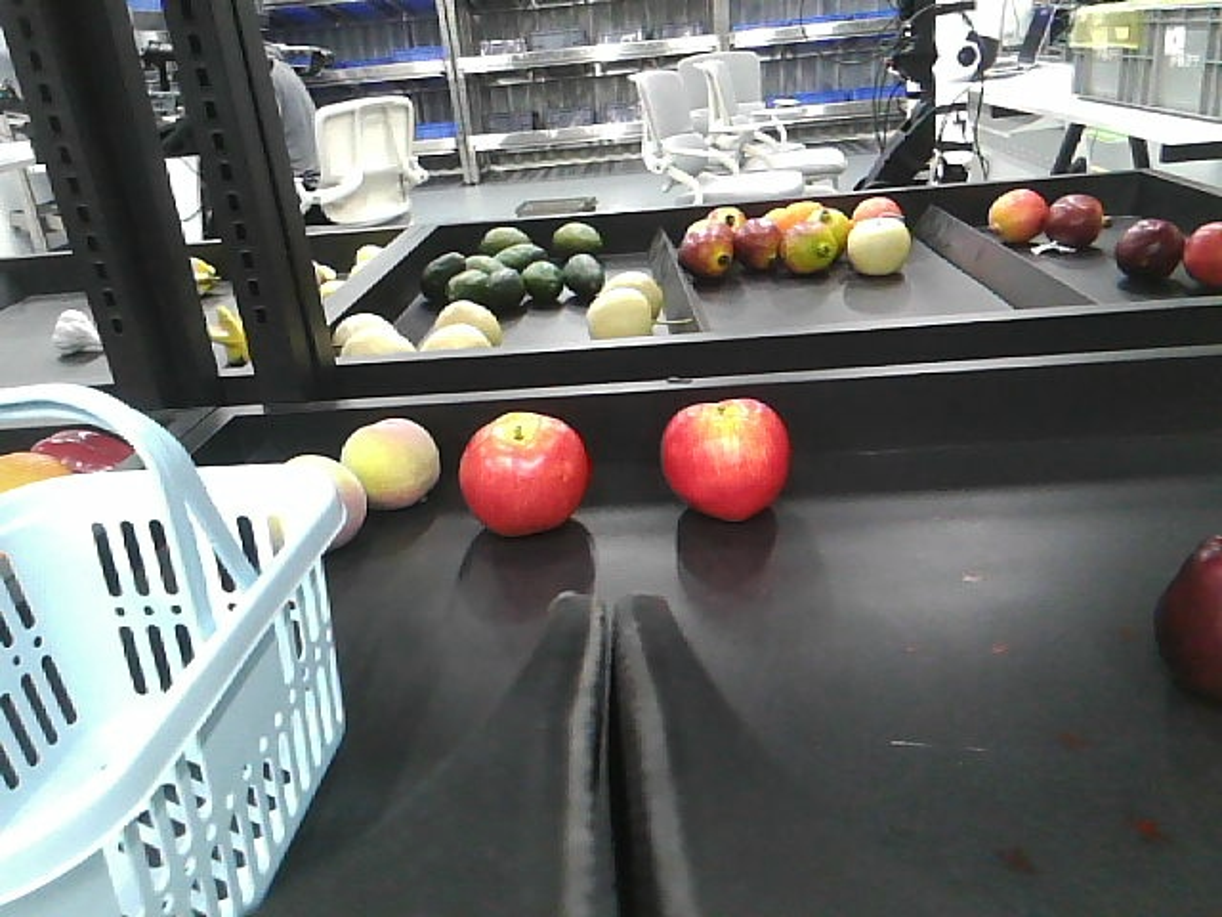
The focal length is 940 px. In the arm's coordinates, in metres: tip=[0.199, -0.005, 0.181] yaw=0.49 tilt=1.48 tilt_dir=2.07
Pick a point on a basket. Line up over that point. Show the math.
Basket: pixel (172, 711)
Going straight down, the gripper lands: below the image
Error right in the image: about -0.154 m
Error up in the image: about 0.153 m
Image right, in the arm's axes = (cos(yaw), sin(yaw)) = (cos(0.49), sin(0.49)) = (0.882, 0.471)
Image up, in the arm's axes = (-sin(yaw), cos(yaw)) = (-0.471, 0.882)
Move = error right * image right + error up * image up = -0.154 * (0.882, 0.471) + 0.153 * (-0.471, 0.882) = (-0.208, 0.062) m
New position = tip + move = (0.199, -0.005) + (-0.208, 0.062) = (-0.009, 0.057) m
Length of the move = sqrt((-0.208)^2 + 0.062^2) = 0.217 m
Lined up before moving (within 0.02 m)? 0.217 >= 0.02, so no
